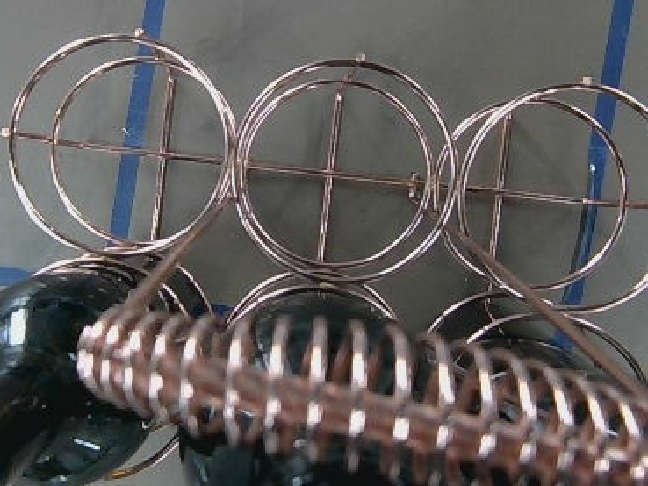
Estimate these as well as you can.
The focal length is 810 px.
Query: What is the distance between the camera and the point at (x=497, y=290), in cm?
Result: 42.0
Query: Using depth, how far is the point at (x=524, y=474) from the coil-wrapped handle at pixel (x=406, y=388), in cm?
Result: 2.2
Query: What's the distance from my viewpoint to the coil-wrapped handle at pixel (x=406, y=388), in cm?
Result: 13.4
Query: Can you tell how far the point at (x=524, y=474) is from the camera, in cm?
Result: 13.1
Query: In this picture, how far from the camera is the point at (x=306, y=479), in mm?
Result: 126
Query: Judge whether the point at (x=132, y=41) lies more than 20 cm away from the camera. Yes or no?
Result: Yes.
